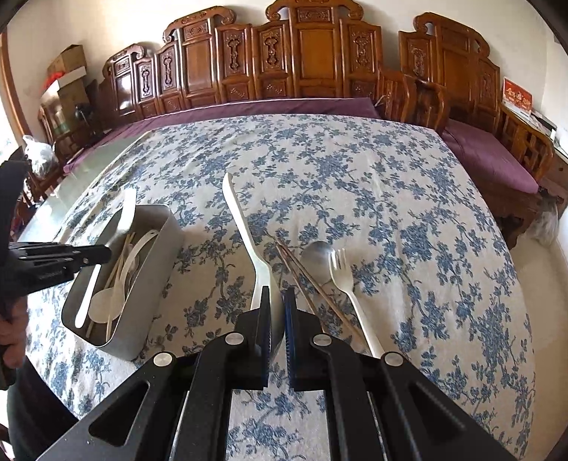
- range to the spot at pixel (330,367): 65 mm
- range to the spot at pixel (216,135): 557 mm
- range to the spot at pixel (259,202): 353 mm
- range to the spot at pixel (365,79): 975 mm
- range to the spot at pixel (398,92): 674 mm
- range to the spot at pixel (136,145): 621 mm
